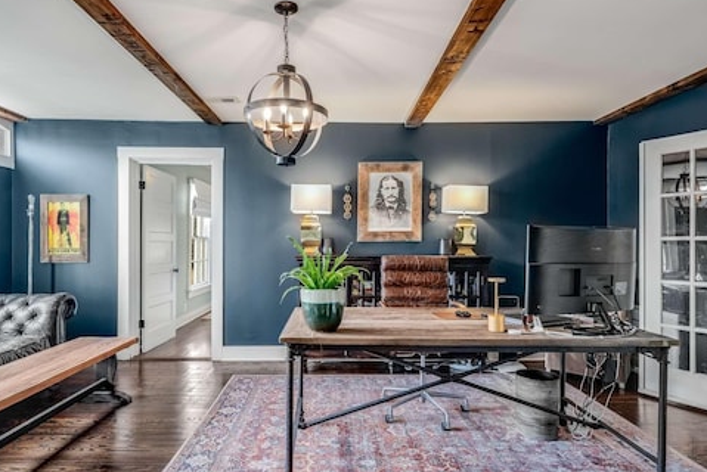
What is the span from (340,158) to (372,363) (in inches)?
82.8

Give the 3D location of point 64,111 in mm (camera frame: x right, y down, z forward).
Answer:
(-2819, -1211, 4281)

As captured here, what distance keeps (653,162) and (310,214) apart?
299 centimetres

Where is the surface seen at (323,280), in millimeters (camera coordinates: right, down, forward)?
(-142, 212, 2101)

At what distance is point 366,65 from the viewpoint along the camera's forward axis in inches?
126

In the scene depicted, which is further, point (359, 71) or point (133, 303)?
point (133, 303)

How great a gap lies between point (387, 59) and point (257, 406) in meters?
2.60

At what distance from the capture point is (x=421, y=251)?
468 cm

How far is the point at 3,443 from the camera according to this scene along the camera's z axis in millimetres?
2117

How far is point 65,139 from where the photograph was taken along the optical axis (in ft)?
14.9

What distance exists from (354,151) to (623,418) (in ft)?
10.5

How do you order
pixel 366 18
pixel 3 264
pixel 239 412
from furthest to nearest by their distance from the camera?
pixel 3 264 > pixel 239 412 > pixel 366 18

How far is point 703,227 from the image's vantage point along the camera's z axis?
135 inches

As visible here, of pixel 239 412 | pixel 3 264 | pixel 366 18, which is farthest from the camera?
pixel 3 264

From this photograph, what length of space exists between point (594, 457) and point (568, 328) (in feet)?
2.70

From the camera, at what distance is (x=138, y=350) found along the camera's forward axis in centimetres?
470

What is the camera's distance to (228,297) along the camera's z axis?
462cm

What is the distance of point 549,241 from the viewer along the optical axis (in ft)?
6.96

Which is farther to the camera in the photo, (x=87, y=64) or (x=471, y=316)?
(x=87, y=64)

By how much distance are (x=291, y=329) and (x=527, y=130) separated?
12.1 ft

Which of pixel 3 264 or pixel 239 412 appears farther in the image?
pixel 3 264

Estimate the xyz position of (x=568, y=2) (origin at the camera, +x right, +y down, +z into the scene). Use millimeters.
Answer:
(1104, -1203, 2393)

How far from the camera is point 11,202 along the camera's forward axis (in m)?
4.49
